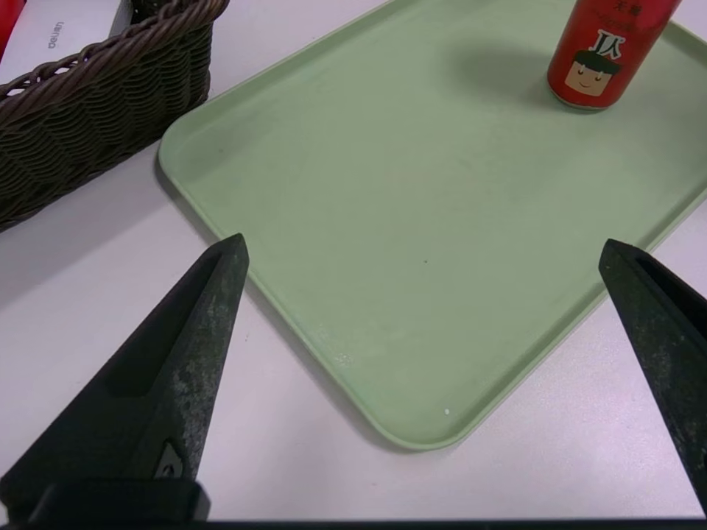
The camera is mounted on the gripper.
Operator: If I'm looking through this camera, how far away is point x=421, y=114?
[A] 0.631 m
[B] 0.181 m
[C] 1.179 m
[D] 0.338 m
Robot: [D] 0.338 m
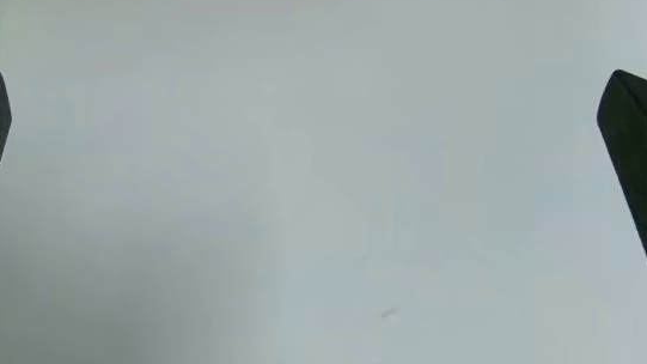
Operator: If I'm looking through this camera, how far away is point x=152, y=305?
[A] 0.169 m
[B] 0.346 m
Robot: [B] 0.346 m
